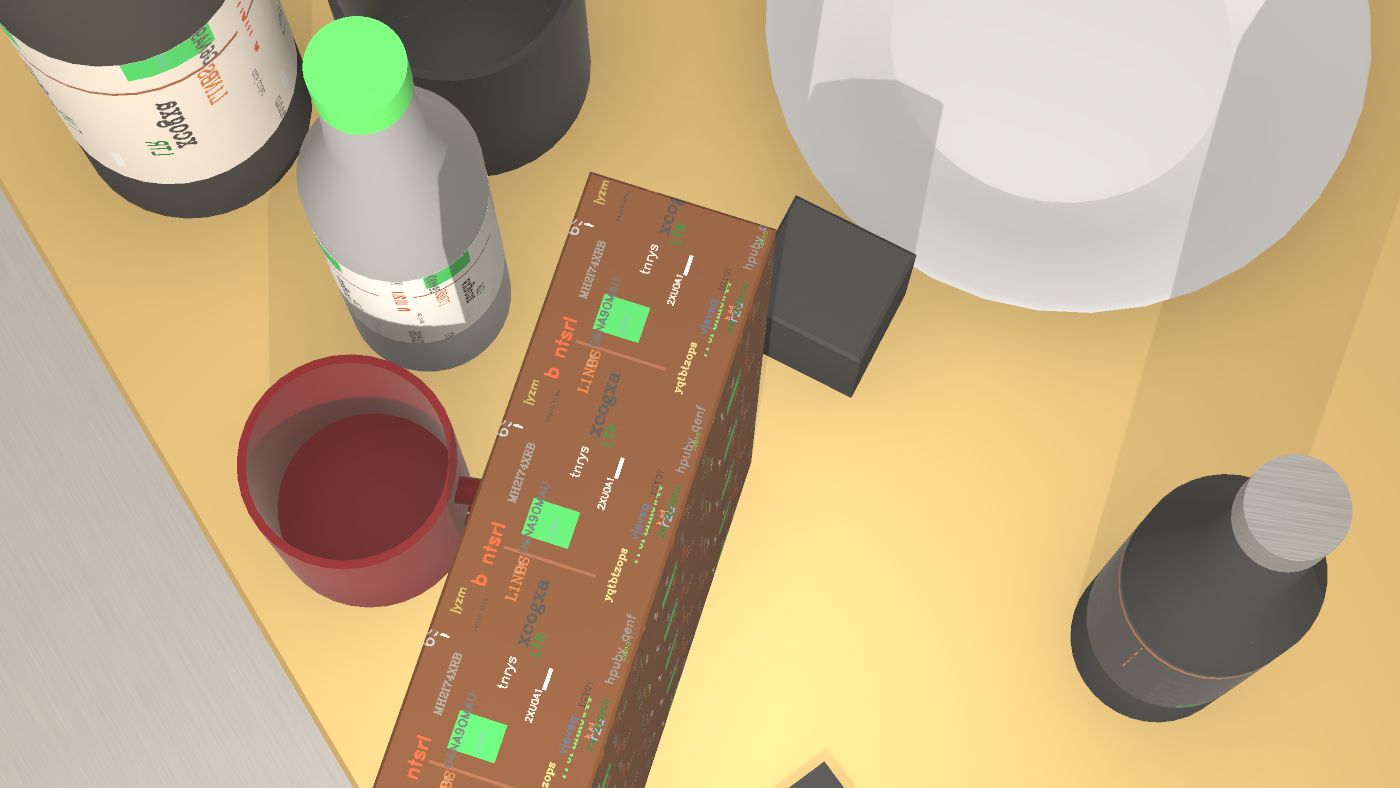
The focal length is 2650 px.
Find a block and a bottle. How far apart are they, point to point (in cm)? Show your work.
Block: at (831, 295), depth ~ 92.8 cm
Bottle: at (400, 202), depth ~ 81.7 cm
Difference across the image ~ 14.1 cm
Depth difference = 92.8 - 81.7 = 11.1 cm
Straight-line distance = sqrt(difference across the image**2 + depth difference**2) = sqrt(14.1**2 + 11.1**2) = 17.9 cm
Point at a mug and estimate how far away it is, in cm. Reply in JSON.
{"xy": [356, 479], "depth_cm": 96.0}
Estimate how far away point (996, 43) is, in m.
1.003
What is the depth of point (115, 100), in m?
0.867
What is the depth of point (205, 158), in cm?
93.2
